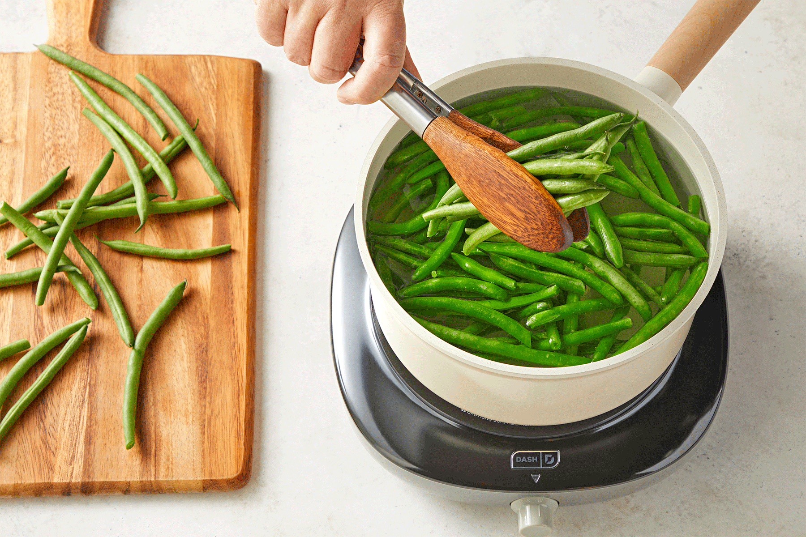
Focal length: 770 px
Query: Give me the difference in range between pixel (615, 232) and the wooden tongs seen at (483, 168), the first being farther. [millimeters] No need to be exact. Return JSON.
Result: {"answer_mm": 82}
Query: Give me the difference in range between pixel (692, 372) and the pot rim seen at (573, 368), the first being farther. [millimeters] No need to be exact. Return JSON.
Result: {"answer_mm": 133}
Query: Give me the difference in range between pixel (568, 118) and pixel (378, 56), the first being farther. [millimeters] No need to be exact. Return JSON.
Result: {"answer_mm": 111}
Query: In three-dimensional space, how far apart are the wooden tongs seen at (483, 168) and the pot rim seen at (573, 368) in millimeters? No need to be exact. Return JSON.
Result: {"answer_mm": 117}
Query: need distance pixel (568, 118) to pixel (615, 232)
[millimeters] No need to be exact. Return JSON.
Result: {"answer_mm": 88}
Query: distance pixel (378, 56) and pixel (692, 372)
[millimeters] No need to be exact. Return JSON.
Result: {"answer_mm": 316}
